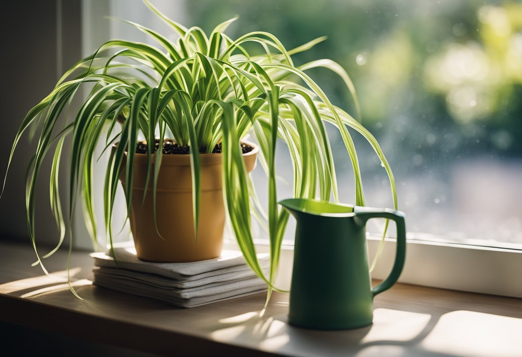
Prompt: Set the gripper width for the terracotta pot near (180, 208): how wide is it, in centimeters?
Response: 18cm

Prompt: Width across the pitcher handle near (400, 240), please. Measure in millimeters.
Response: 49mm

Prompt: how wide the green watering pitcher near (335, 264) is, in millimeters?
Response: 127mm

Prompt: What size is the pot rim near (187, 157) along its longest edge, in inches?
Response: 6in

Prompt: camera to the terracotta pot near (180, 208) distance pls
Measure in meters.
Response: 0.92m

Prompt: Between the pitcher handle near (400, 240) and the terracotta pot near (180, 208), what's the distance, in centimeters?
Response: 26cm

